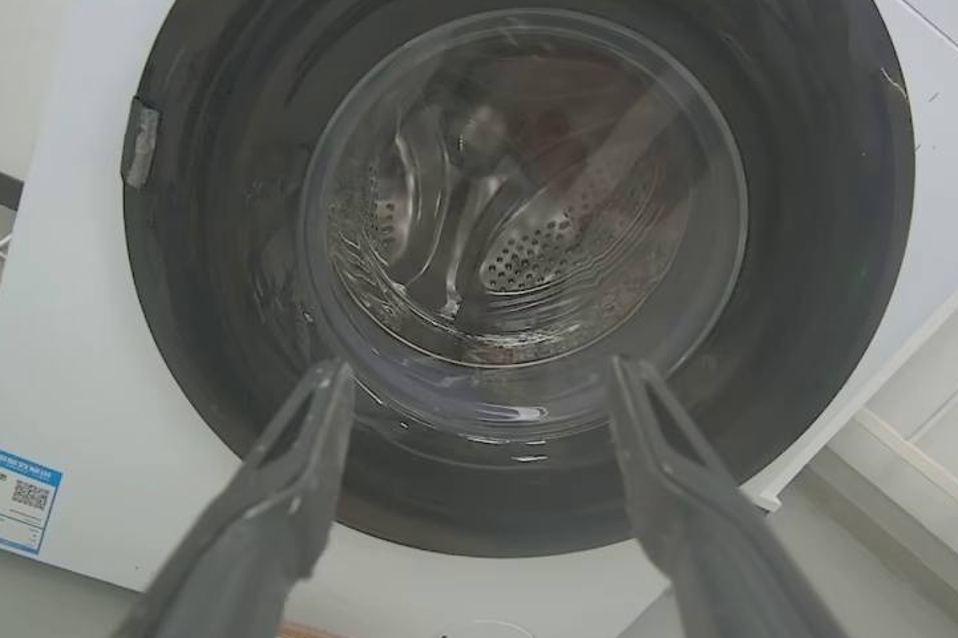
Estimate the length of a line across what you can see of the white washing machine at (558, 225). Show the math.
True size: about 62.4 cm
Endpoints: (49, 93), (936, 324)
Size in the image = sqrt((936 - 49)^2 + (324 - 93)^2) = 917 px
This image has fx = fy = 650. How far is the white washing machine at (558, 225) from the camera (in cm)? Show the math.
Depth = focal length * true size / size in the image = 650 * 62.4 / 917 = 44.2 cm
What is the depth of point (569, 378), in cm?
54.1
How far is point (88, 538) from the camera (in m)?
0.55
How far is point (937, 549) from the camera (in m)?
1.69
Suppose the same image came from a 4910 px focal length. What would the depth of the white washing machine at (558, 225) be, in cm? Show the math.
Depth = focal length * true size / size in the image = 4910 * 62.4 / 917 = 334.1 cm
